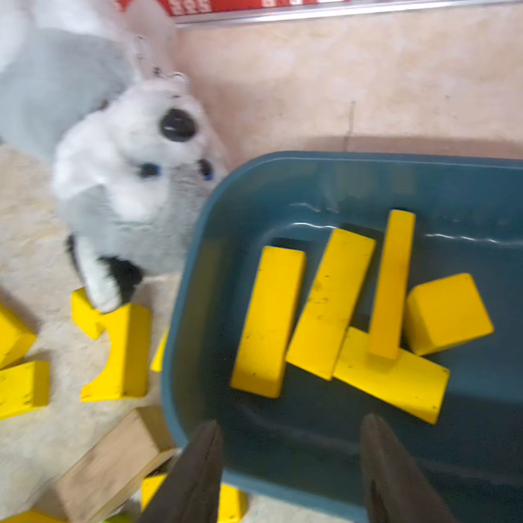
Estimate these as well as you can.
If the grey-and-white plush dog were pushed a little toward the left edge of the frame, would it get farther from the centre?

yes

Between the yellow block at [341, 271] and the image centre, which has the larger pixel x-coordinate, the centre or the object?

the object

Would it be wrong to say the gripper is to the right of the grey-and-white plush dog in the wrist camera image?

no

